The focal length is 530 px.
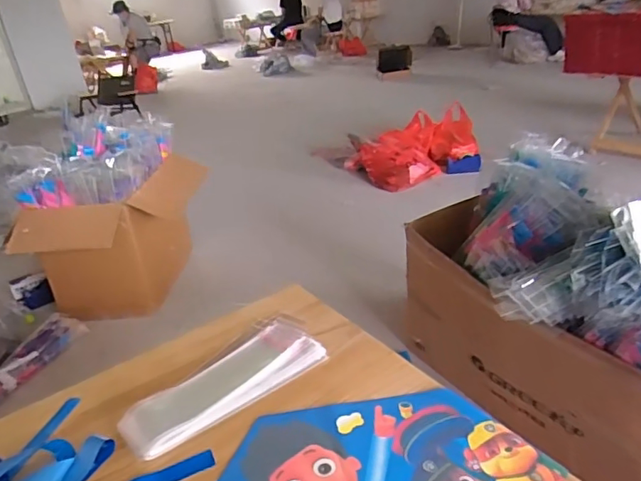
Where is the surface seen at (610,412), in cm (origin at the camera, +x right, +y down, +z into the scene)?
(59.7, 35.4, 109.3)

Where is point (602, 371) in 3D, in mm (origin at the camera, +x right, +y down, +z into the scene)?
(560, 262, 1054)

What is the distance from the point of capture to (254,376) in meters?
0.961

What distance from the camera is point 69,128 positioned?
2063mm

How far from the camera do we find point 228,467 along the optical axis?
31.87 inches

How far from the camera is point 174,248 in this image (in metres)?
2.226

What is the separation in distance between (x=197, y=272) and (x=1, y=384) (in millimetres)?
812

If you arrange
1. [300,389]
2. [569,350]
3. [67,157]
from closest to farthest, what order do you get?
[300,389] → [569,350] → [67,157]

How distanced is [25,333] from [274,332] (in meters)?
1.383

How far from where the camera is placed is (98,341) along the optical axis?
2.078 meters

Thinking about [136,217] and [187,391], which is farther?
[136,217]

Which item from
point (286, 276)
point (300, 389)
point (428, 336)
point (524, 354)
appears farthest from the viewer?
point (286, 276)

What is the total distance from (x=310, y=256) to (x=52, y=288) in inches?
41.39

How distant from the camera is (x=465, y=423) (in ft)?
2.709

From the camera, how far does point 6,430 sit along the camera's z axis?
3.100 ft

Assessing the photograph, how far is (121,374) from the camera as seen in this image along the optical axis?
106.3 cm

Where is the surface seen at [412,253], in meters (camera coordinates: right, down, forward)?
(0.275, 0.041, 1.585)

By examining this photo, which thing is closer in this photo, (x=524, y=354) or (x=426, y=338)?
(x=524, y=354)

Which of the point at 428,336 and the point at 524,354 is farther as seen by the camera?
the point at 428,336

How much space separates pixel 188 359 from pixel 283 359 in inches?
8.53

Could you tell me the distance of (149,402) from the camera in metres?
0.938

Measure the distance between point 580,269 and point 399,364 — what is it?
0.389 metres

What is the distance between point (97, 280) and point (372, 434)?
1.526 meters
